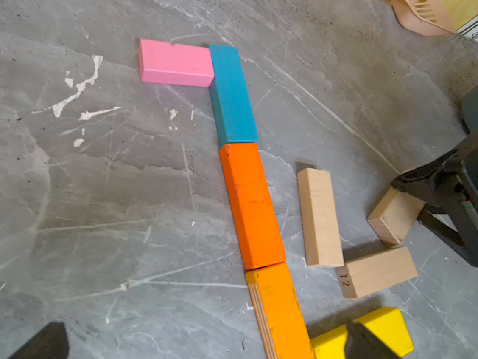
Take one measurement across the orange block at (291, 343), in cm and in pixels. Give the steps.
Real span ≈ 3.1 cm
Opposite edges: (265, 351), (308, 339)
Span in the image = sqrt((308 - 265)^2 + (351 - 339)^2) = 45 px
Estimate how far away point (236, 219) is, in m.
0.213
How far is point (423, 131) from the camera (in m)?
0.347
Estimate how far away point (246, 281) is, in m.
0.205
